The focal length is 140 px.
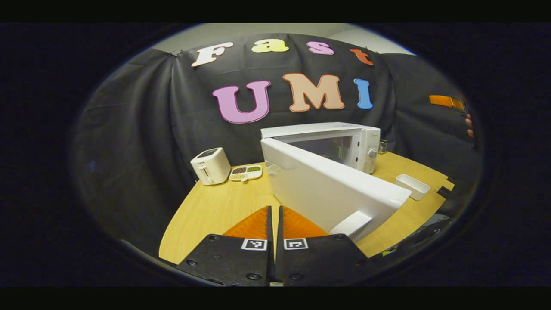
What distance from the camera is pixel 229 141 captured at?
28.78 inches

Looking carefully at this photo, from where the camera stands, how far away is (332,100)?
2.271ft

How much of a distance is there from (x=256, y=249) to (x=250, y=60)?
83.1 cm

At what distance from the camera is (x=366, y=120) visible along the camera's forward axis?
0.763 m

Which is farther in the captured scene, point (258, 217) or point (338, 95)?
point (338, 95)

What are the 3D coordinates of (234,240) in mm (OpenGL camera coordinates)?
(-25, -60, -70)

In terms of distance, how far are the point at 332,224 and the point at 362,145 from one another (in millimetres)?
370

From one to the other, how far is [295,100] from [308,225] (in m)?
0.712

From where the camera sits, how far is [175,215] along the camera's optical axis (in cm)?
38.7

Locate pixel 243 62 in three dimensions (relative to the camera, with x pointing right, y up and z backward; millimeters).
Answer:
(-165, 587, -554)

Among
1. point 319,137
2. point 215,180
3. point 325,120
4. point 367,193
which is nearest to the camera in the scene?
point 367,193

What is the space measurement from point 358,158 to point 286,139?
29.5 cm

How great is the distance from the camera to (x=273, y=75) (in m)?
0.609

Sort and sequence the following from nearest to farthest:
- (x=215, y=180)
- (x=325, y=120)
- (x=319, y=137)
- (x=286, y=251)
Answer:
(x=286, y=251), (x=319, y=137), (x=215, y=180), (x=325, y=120)

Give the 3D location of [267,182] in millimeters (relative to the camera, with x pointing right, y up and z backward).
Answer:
(-32, -118, -579)

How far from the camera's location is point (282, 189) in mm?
338

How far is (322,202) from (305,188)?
0.044 m

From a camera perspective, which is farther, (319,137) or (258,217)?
(319,137)

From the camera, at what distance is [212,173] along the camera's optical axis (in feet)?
1.821

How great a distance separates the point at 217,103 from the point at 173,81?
1.207ft

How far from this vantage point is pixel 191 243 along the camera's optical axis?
0.260 metres

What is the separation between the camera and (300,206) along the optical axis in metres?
0.250

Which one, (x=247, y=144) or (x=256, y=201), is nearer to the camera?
(x=256, y=201)
